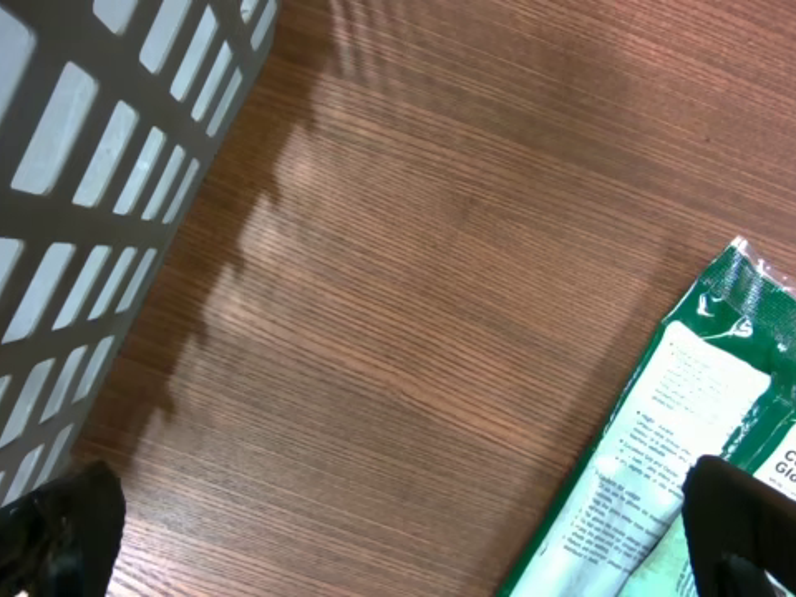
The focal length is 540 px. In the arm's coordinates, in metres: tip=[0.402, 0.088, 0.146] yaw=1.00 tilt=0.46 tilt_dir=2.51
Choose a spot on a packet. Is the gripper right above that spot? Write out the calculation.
Packet: pixel (762, 388)
Spot straight below the gripper: (394, 373)
Gap right in the image ≈ 0.169 m
Gap up in the image ≈ -0.003 m
Image right, in the arm's axes = (cos(yaw), sin(yaw)) = (cos(1.00), sin(1.00)) = (0.540, 0.841)
Image up, in the arm's axes = (-sin(yaw), cos(yaw)) = (-0.841, 0.540)
Move = gap right × image right + gap up × image up = 0.169 × (0.540, 0.841) + (-0.003) × (-0.841, 0.540) = (0.094, 0.141) m
New position = tip + move = (0.402, 0.088) + (0.094, 0.141) = (0.496, 0.229) m
Length of the move = √(0.094² + 0.141²) = 0.169 m
Lined up (within 0.02 m)? 0.169 ≥ 0.02, so no
